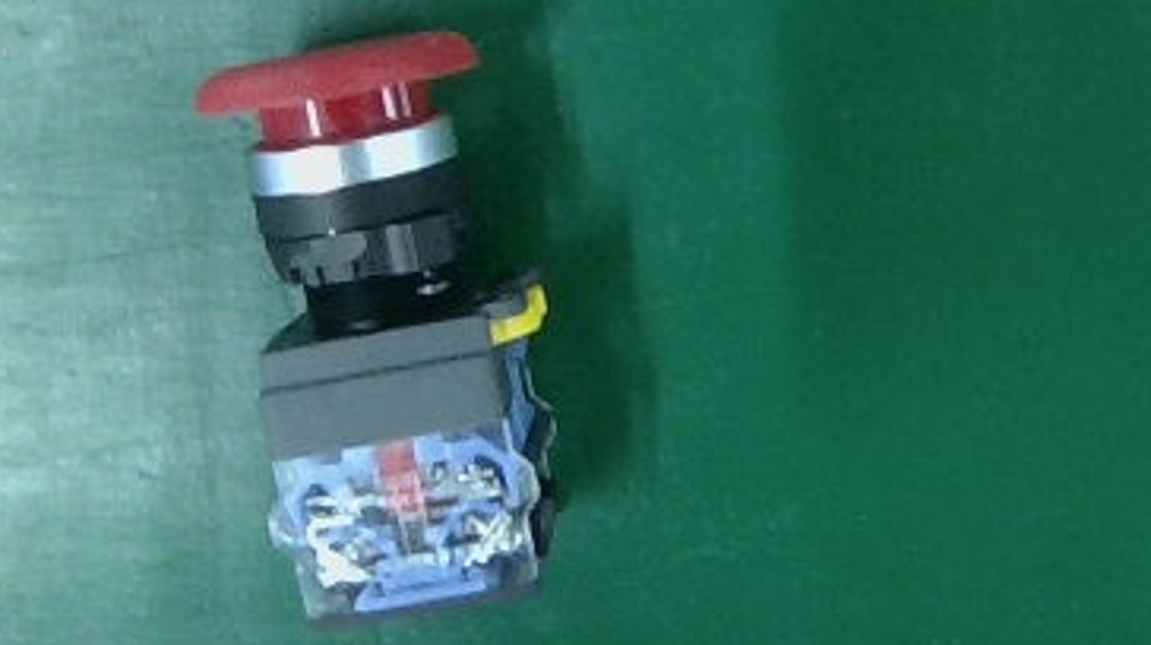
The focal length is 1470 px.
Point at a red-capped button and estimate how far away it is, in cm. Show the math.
Position in the image: (349, 93)
Edge pixels: (243, 113), (470, 68)
Span in the image = sqrt((470 - 243)^2 + (113 - 68)^2) = 231 px
Actual span ≈ 3.2 cm
Distance from the camera = focal length * actual span / span in the image = 1470 * 3.2 / 231 = 20.4 cm
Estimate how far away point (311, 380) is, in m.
0.198
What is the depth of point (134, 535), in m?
0.230
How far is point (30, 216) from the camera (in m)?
0.227
